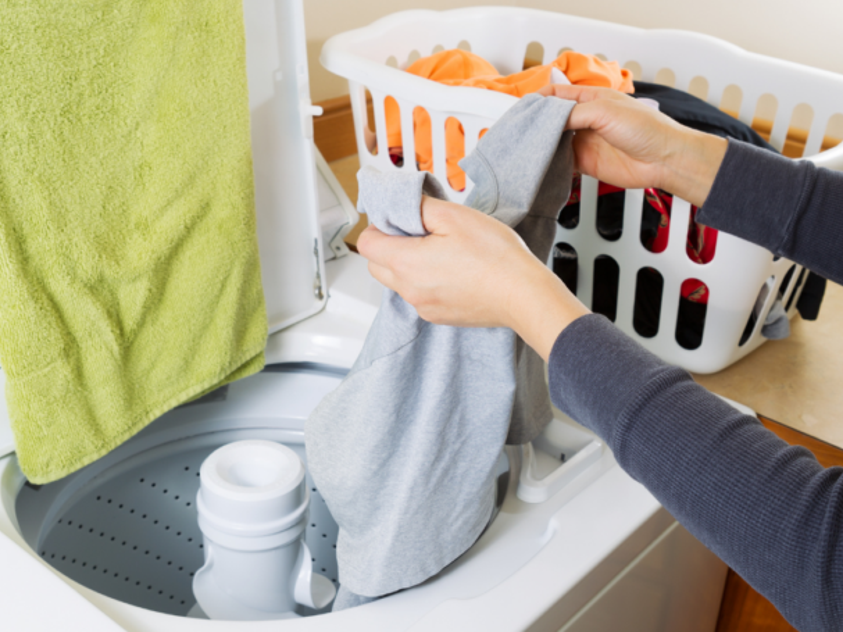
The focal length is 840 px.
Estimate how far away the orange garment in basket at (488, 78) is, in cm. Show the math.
Edge pixels: (423, 170), (613, 61)
Physical size ≈ 28.0 cm
Size in pixels = √((613 − 423)² + (170 − 61)²) = 219 px
Depth = focal length × physical size ÷ size in pixels = 840 × 28.0 ÷ 219 = 107.4 cm
